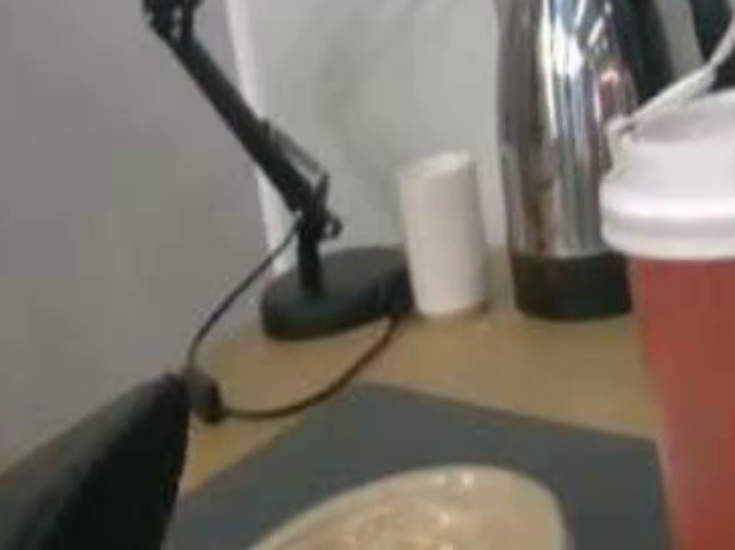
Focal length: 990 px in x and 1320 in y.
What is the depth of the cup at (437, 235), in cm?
82.5
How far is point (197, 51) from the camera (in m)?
0.936
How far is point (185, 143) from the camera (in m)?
1.261
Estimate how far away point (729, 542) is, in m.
0.272
